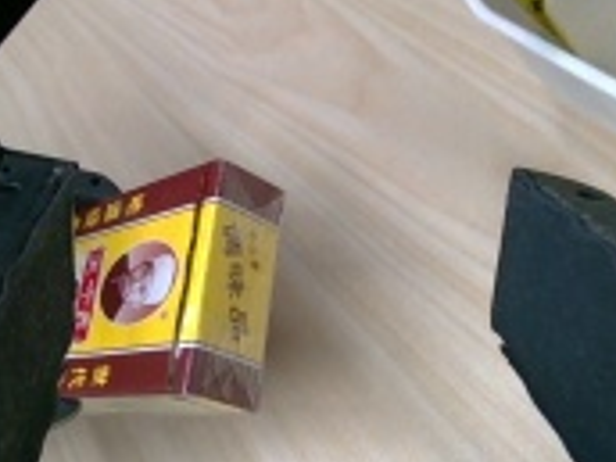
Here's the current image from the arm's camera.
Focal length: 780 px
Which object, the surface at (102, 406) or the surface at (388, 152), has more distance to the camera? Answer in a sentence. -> Of the surface at (102, 406) and the surface at (388, 152), the more distant from the viewpoint is the surface at (388, 152).
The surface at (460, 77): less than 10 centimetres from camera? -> No.
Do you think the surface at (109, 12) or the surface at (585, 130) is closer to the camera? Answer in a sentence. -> Between the surface at (109, 12) and the surface at (585, 130), the lens is nearest to the surface at (585, 130).
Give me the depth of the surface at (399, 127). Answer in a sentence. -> The camera is separated from the surface at (399, 127) by 25.3 centimetres.
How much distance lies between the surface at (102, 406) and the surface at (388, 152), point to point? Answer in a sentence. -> A string stretched from the surface at (102, 406) to the surface at (388, 152) would measure 11.7 centimetres.
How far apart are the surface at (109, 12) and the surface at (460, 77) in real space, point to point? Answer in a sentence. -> Measured point to point, the surface at (109, 12) and the surface at (460, 77) are 21.7 centimetres apart.
